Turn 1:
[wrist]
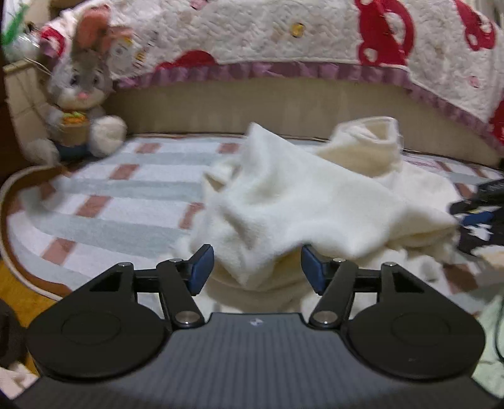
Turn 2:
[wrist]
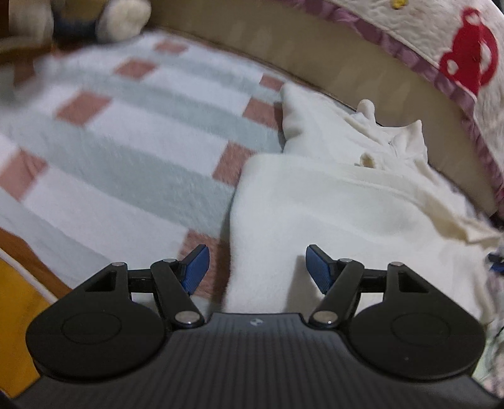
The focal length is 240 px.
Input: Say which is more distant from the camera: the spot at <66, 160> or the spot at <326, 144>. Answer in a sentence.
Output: Comparing the spot at <66, 160> with the spot at <326, 144>, the object at greater depth is the spot at <326, 144>.
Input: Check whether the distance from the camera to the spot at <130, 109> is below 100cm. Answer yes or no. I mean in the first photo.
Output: yes
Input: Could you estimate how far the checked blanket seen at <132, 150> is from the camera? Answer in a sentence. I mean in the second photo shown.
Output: Relative to the camera, the checked blanket seen at <132, 150> sits at a depth of 22.7cm.
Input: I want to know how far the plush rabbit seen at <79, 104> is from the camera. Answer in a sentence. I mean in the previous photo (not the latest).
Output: The camera's distance to the plush rabbit seen at <79, 104> comes out to 45.2cm.
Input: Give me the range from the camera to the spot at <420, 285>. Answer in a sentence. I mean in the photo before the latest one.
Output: The image puts the spot at <420, 285> at a depth of 7.2cm.
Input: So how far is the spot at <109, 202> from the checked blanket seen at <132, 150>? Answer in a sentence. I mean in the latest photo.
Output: As the crow flies, the spot at <109, 202> to the checked blanket seen at <132, 150> is 6.9cm.
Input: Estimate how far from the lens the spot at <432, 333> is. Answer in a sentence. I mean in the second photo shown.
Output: The distance from the camera to the spot at <432, 333> is 4.3cm.
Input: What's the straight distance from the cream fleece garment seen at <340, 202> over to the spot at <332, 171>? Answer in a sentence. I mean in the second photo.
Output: The segment joining the cream fleece garment seen at <340, 202> and the spot at <332, 171> has a length of 3.2cm.
